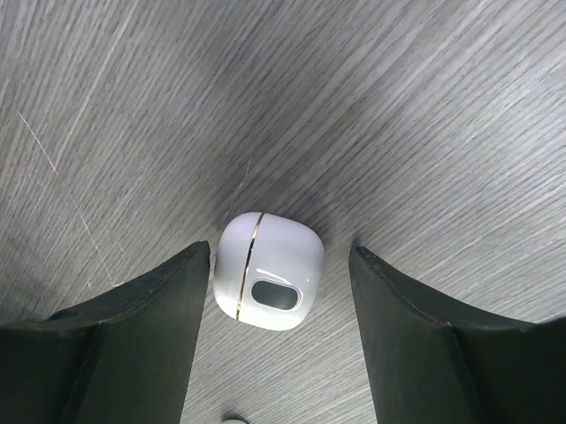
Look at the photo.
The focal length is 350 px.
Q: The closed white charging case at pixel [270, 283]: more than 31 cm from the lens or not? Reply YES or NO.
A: NO
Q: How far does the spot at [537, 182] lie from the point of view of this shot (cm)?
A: 12.3
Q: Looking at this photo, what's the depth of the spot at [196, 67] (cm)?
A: 12.8
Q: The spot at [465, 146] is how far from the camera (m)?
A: 0.122
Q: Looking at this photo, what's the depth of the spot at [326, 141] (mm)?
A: 131
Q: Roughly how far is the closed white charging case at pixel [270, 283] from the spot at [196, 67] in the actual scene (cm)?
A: 8.6
